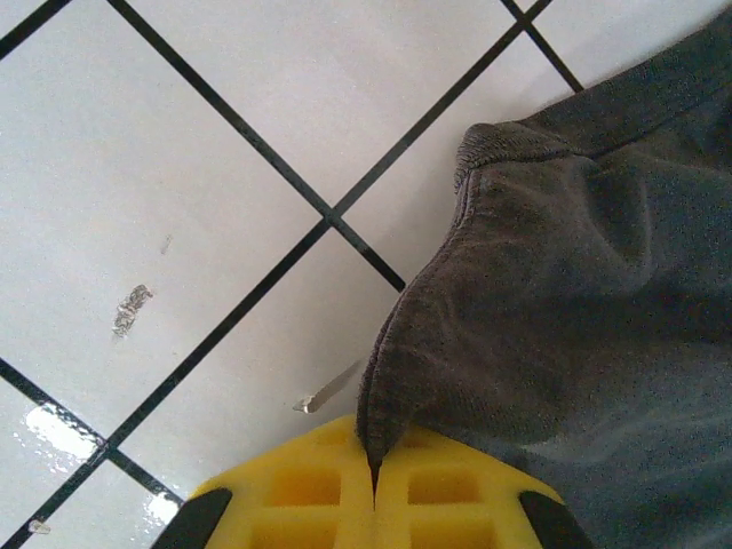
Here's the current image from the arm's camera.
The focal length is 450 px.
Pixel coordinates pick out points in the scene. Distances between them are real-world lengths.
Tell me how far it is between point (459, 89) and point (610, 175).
Estimated: 2.4 inches.
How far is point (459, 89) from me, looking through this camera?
Close to 6.2 inches.
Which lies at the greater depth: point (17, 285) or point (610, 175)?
I think point (610, 175).
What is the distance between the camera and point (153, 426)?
Around 5.5 inches.
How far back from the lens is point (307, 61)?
It's roughly 5.7 inches from the lens.
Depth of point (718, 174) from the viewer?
The depth is 6.5 inches.
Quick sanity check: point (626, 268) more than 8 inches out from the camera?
no
